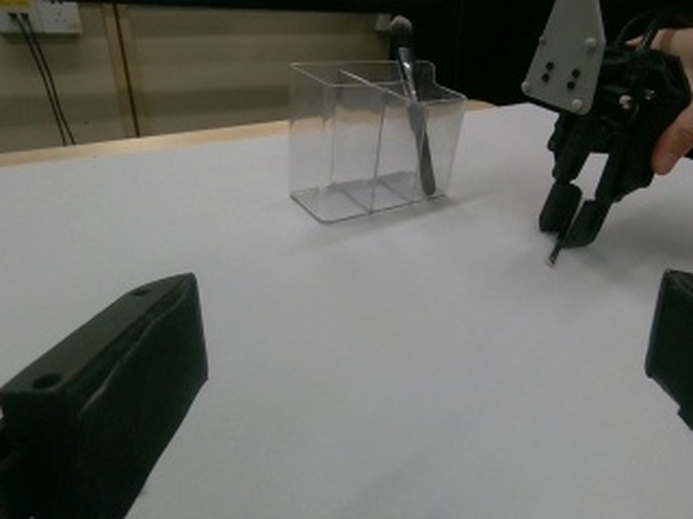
(1) How distant is the spot at (687,314) from the spot at (468,288), in mm?
Solution: 219 millimeters
(2) Answer this for the image: the spot at (540,478) closer to the camera than the spot at (5,150)? True or false?
Solution: true
(3) Given the spot at (468,288) and the spot at (687,314), return the one farther from the camera.
Solution: the spot at (468,288)
(4) which one is more distant the spot at (468,158) or the spot at (57,24)
Solution: the spot at (57,24)
